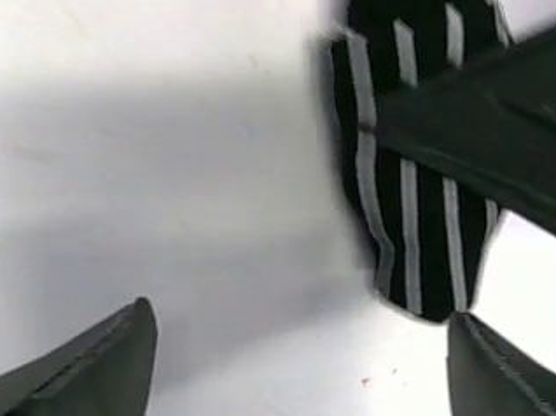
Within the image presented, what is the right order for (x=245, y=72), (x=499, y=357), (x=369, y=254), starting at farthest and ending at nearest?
(x=369, y=254), (x=245, y=72), (x=499, y=357)

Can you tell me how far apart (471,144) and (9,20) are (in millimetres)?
111

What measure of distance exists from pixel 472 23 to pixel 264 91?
60 mm

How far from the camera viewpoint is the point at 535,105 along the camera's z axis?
0.516 feet

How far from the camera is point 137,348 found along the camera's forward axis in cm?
13.3

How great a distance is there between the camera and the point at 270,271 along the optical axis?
0.652 feet

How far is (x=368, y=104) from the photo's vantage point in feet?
0.615

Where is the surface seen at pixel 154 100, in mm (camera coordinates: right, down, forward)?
(-31, -27, 177)

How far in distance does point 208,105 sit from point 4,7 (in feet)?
0.172

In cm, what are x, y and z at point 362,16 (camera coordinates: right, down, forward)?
(2.4, -5.3, 19.3)

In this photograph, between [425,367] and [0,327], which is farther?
[425,367]

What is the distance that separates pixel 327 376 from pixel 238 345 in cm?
3.4

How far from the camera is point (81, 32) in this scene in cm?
16.6

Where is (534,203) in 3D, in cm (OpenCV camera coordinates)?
(6.2, -0.1, 16.1)

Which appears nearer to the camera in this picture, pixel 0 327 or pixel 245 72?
pixel 0 327

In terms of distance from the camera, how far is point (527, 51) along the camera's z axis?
156 millimetres

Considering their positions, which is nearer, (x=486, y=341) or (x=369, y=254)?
(x=486, y=341)

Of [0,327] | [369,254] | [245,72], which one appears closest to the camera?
[0,327]

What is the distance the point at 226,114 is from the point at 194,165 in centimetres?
1.6

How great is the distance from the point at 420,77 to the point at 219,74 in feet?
0.173

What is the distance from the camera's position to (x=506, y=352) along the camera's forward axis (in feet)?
0.365

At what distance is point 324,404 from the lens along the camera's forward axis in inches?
8.46

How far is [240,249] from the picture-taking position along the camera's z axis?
194mm
